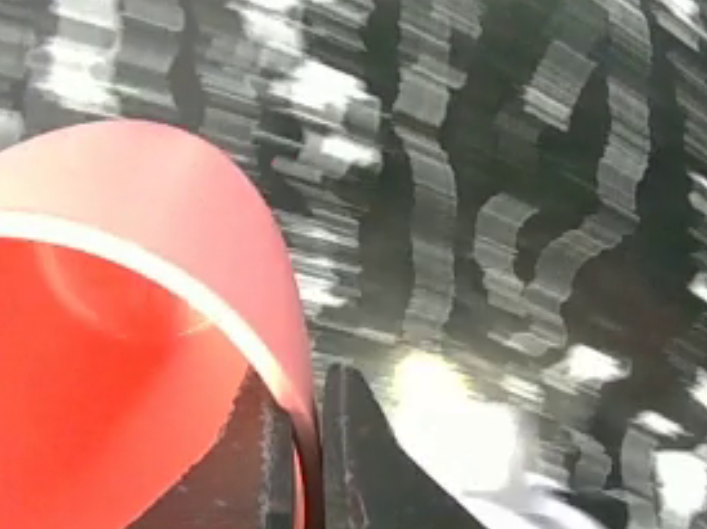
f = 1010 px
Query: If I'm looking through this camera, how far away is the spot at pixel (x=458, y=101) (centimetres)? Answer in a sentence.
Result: The spot at pixel (x=458, y=101) has a depth from the camera of 39.6 centimetres.
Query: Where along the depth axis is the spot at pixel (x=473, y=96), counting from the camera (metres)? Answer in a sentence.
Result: From where the picture was taken, the spot at pixel (x=473, y=96) is about 0.393 metres away.
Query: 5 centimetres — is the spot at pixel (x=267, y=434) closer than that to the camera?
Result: No.
